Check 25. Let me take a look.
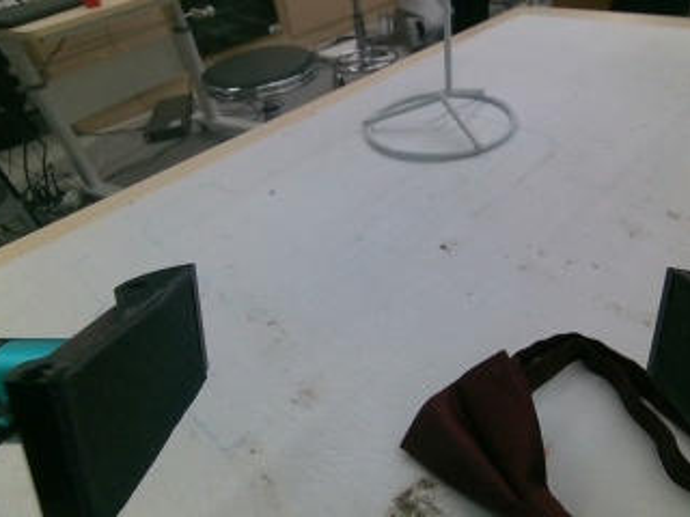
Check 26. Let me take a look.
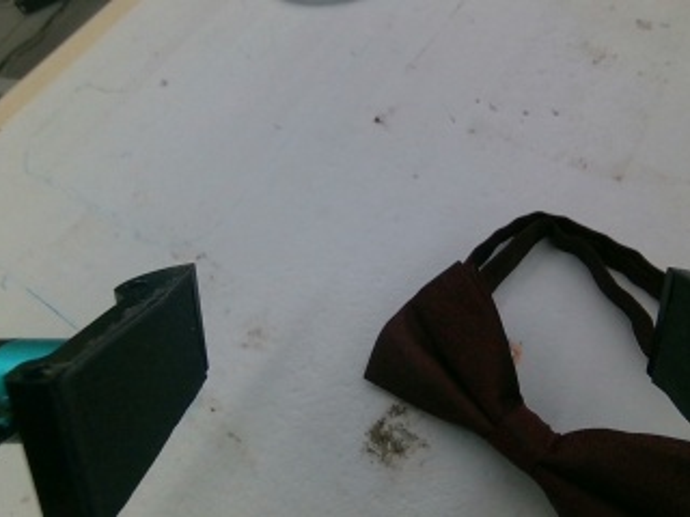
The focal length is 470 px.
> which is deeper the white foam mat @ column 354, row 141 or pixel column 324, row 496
the white foam mat @ column 354, row 141
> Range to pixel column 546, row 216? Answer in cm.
18 cm
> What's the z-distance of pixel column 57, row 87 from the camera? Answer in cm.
34 cm
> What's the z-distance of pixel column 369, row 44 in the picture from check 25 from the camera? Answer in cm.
248 cm
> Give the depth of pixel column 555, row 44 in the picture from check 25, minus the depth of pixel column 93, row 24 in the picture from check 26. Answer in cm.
14 cm
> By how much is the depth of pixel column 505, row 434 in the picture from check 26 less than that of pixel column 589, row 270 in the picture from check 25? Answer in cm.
11 cm
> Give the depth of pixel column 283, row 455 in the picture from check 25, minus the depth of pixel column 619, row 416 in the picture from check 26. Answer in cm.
5 cm
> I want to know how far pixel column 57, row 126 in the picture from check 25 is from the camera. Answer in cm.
157 cm
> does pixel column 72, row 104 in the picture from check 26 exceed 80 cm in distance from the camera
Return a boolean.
false
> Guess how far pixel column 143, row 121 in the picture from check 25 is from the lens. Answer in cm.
235 cm
